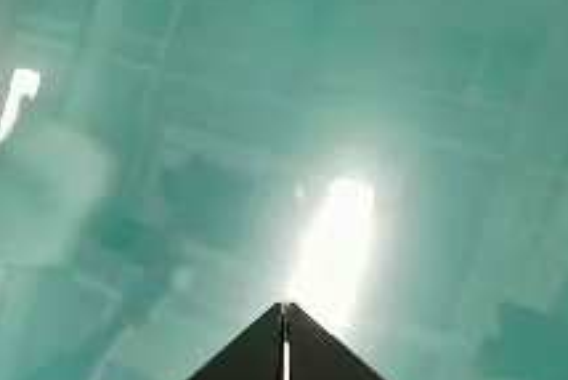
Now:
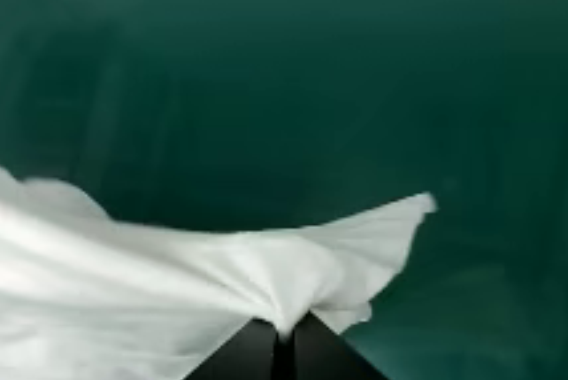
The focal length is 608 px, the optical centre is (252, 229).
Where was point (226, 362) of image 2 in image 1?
on the gripper
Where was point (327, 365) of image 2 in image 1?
on the gripper
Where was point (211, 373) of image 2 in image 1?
on the gripper
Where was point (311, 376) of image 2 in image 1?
on the gripper
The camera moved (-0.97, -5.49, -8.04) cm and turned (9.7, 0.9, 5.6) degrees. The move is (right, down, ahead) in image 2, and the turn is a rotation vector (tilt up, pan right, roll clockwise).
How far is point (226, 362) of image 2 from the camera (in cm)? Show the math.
Match in image 1: it moves with the camera, so can't triangulate
Estimated depth: about 12.5 cm
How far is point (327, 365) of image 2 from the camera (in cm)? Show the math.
Match in image 1: it moves with the camera, so can't triangulate
Estimated depth: about 12.4 cm
